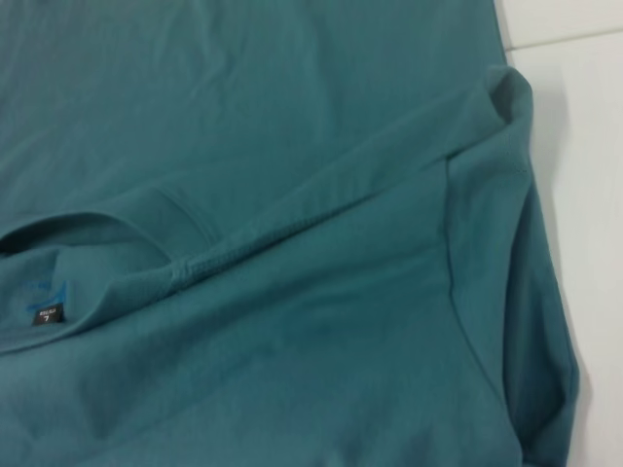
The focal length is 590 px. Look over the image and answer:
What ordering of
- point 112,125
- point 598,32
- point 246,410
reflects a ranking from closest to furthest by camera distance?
point 246,410 < point 598,32 < point 112,125

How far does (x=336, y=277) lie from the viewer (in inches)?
10.54

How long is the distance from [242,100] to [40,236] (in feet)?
0.466

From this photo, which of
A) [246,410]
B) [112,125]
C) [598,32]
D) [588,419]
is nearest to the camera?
[588,419]

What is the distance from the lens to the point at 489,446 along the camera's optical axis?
217 mm

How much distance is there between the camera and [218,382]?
0.262 meters

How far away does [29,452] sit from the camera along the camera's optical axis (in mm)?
278

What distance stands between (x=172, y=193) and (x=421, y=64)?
154 millimetres

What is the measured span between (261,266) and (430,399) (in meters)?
0.099

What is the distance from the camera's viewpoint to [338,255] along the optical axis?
269 mm

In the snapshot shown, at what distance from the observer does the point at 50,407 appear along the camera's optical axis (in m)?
0.283

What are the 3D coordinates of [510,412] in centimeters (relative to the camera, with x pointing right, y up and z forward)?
(7.2, -6.6, 22.2)

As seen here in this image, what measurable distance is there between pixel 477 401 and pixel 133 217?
0.207m

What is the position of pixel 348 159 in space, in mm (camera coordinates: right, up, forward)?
(16, 39, 303)

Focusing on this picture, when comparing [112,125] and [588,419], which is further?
[112,125]

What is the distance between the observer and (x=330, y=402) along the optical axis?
0.793 ft

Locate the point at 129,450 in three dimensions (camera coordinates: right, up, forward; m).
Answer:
(-0.082, -0.095, 0.261)

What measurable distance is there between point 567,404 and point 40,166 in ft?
1.080

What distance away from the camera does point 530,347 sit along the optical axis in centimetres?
22.9

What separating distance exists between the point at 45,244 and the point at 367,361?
0.207m

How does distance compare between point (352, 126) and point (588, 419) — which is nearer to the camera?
point (588, 419)

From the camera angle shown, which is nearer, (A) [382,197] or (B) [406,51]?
(A) [382,197]

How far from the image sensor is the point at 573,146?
0.268m
